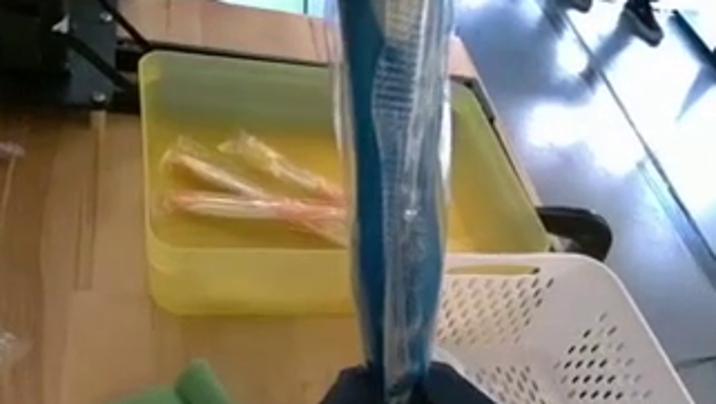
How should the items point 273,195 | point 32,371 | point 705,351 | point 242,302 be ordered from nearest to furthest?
point 32,371 → point 242,302 → point 273,195 → point 705,351

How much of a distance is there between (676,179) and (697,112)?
1.684 feet

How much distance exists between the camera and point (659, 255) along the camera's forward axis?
2051 mm

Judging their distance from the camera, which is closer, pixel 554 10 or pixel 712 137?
pixel 712 137

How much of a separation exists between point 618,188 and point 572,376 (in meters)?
1.917

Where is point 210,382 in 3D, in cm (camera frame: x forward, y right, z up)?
(37.9, -7.9, -9.7)

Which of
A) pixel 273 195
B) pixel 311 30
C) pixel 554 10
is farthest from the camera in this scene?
pixel 554 10

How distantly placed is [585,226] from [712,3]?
3.436 metres

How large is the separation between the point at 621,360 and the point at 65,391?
0.308 metres

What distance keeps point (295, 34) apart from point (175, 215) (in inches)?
10.86

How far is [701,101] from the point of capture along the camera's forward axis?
2806 millimetres

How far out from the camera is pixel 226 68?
0.535 meters

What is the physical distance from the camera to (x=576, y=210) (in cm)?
54.6

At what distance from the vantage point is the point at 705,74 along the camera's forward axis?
2977 millimetres

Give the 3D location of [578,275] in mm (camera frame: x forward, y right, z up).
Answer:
(434, 132, -45)

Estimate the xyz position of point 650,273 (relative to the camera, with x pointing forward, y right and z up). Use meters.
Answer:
(1.981, 0.795, -0.197)

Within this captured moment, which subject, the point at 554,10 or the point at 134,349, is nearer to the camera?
the point at 134,349

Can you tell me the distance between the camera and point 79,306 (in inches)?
16.15

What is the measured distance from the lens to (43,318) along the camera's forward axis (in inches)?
15.65

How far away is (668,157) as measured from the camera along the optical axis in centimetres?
244.2

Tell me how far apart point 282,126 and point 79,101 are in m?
0.149

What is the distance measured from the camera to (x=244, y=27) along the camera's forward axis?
673mm

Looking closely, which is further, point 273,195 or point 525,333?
point 273,195
